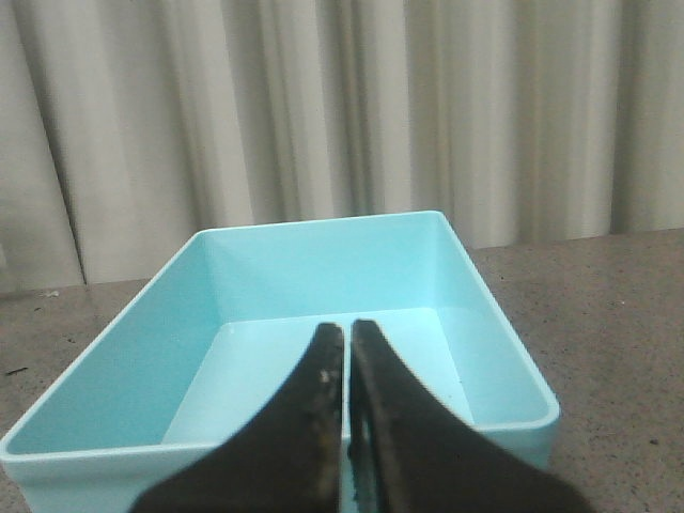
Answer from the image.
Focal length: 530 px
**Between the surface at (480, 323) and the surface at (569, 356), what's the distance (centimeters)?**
15.4

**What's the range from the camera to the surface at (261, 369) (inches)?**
17.8

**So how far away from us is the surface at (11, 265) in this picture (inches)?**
26.8

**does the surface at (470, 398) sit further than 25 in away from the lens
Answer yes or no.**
No.

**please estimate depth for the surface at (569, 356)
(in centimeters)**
44.9

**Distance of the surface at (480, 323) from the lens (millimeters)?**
343

